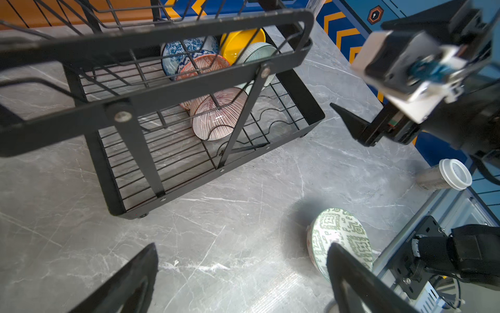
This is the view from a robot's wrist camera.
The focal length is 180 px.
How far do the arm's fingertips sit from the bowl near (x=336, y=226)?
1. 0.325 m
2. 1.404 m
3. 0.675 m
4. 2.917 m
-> 1.
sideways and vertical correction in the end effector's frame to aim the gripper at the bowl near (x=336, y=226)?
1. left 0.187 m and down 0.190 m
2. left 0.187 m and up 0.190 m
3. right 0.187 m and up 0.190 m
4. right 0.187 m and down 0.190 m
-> 4.
